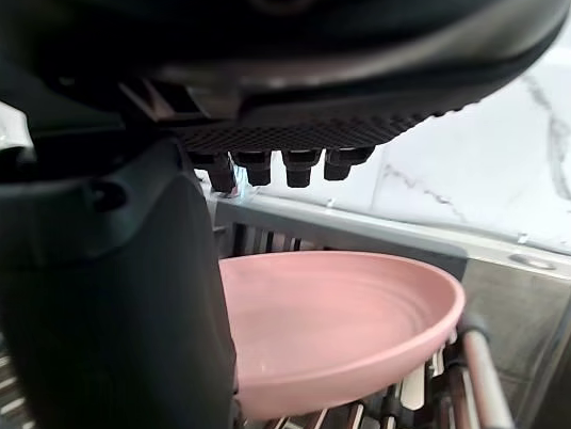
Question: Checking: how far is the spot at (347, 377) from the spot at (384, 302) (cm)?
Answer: 11.3 cm

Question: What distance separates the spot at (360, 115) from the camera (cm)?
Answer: 6.3 cm

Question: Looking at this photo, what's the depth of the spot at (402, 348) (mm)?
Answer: 83 mm

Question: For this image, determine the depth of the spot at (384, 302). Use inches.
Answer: 7.1 in

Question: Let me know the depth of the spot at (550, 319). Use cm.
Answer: 21.1 cm

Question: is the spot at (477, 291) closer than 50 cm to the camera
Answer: yep

